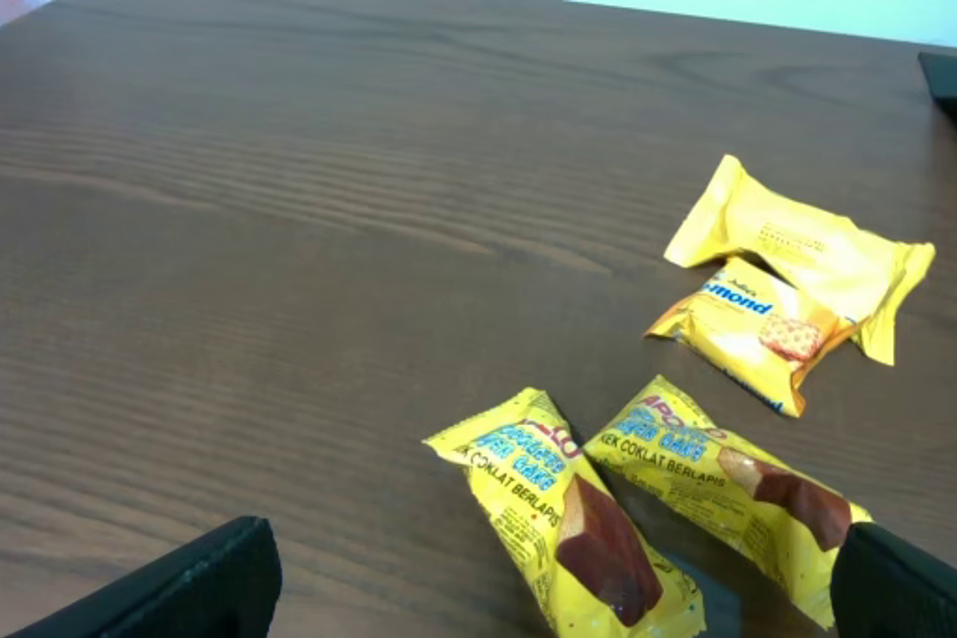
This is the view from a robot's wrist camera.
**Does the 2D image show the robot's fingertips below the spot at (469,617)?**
No.

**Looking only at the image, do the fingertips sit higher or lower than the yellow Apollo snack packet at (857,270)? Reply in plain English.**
The fingertips are lower in the image.

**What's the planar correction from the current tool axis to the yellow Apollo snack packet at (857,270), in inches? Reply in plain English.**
Move 5.5 inches right and 0.9 inches down.

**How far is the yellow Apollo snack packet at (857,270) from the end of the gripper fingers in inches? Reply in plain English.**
9.5 inches, roughly.

